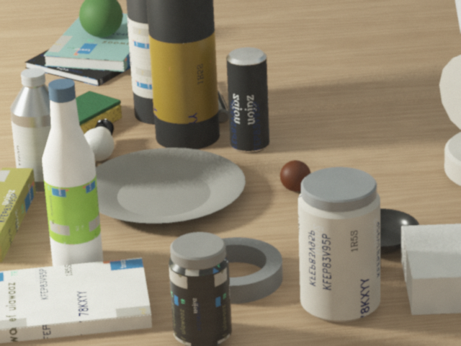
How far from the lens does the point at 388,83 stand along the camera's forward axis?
242.9 cm

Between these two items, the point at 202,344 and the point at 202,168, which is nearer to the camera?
the point at 202,344

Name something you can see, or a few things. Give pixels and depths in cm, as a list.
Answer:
- bottle (70,183): 192.0 cm
- jar (200,290): 178.0 cm

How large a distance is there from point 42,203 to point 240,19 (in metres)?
0.66

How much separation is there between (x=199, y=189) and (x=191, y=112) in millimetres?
136

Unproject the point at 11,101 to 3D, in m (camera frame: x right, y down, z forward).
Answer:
(-0.315, -0.102, 2.424)

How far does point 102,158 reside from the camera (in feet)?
7.30

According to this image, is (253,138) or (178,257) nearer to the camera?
(178,257)

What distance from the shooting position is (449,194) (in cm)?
211.3

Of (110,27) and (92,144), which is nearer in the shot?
(92,144)

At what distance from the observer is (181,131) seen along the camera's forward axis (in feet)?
7.37

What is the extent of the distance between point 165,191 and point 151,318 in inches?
11.79

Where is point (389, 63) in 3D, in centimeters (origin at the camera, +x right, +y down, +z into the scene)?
(23.6, -16.3, 249.4)

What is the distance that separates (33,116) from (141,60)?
0.767ft

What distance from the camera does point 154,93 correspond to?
7.379 feet

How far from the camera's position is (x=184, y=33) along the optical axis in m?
2.18

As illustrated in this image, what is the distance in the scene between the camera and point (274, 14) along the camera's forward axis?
2689 millimetres

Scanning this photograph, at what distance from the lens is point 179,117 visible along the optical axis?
223.7 centimetres
